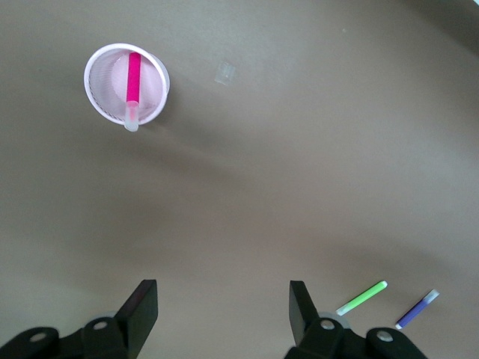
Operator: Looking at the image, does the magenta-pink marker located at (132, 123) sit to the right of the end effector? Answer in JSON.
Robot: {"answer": false}
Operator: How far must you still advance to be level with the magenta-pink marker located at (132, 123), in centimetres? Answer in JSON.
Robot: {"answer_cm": 18.7}
